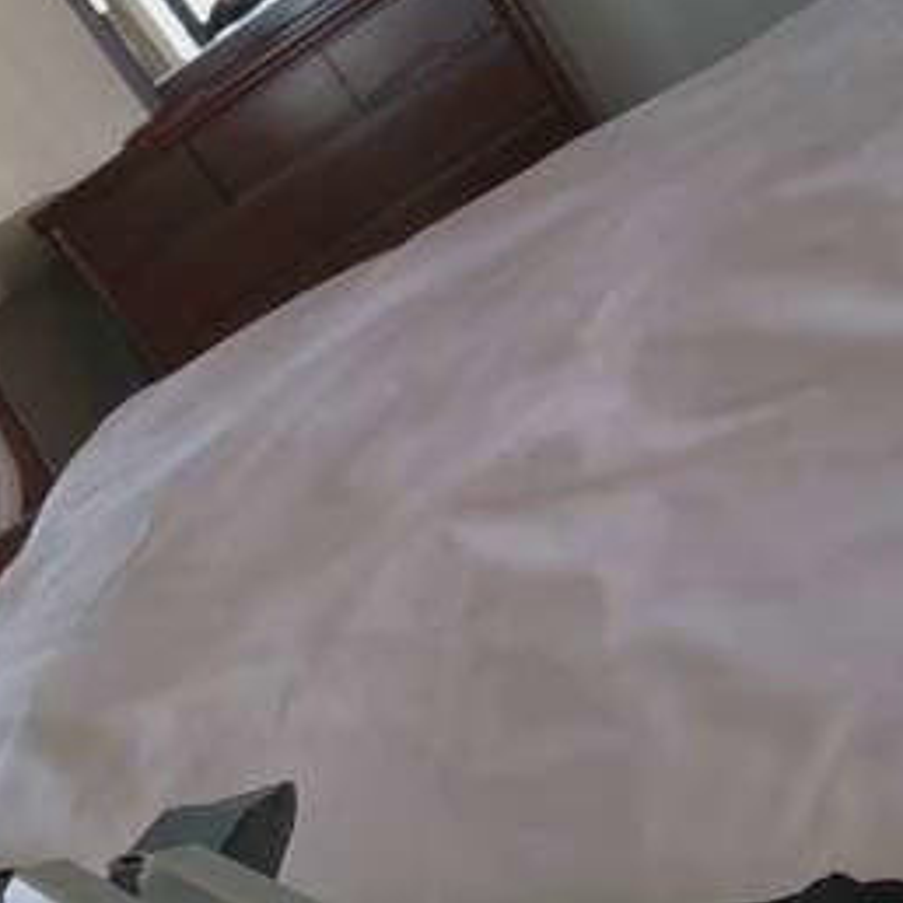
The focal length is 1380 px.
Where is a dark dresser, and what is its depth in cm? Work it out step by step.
Pixel: (414, 85)
Endpoints: (90, 280), (531, 16)
Size in pixels = √((531 - 90)² + (280 - 16)²) = 514 px
Physical size ≈ 113.8 cm
Depth = focal length · physical size / size in pixels = 1380 · 113.8 / 514 = 305.5 cm
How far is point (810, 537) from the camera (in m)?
0.498
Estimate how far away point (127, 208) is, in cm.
300.0
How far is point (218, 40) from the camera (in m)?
3.275
